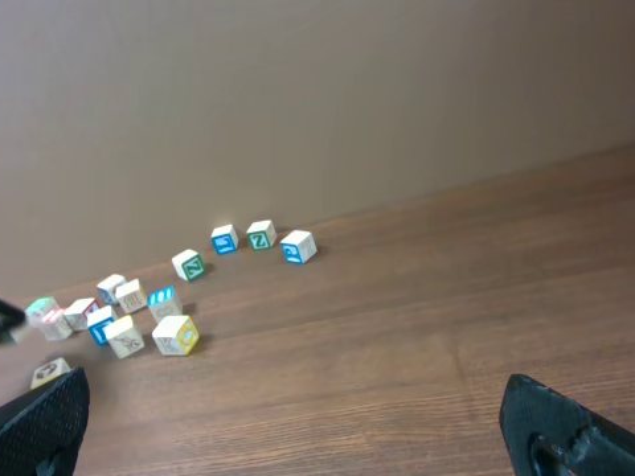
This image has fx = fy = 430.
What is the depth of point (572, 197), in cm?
48.9
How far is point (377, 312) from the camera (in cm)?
40.9
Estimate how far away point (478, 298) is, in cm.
38.5
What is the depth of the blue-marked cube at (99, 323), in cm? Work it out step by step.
True span: about 4.1 cm
Endpoints: (94, 339), (106, 305)
Span in the image = sqrt((106 - 94)^2 + (339 - 305)^2) = 36 px
Depth = focal length * true span / span in the image = 430 * 4.1 / 36 = 49.0 cm
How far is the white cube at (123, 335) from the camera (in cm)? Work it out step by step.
True span: about 3.8 cm
Endpoints: (116, 322), (132, 352)
Span in the image = sqrt((132 - 116)^2 + (352 - 322)^2) = 34 px
Depth = focal length * true span / span in the image = 430 * 3.8 / 34 = 48.1 cm
